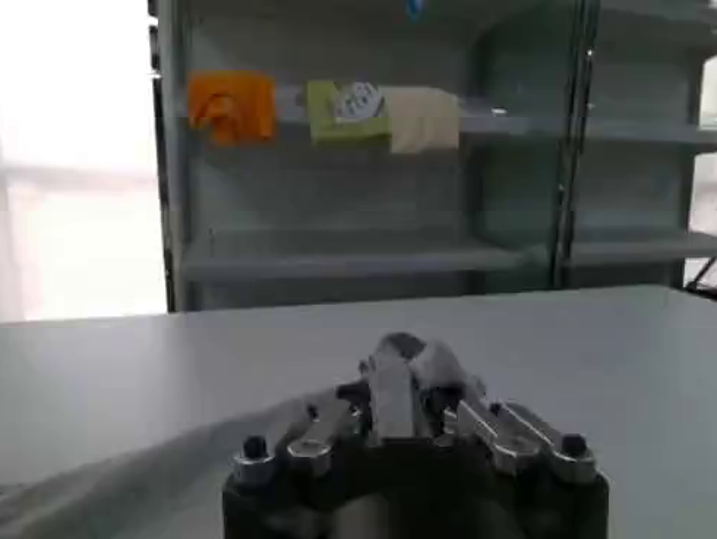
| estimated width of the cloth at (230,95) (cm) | 18.0 |
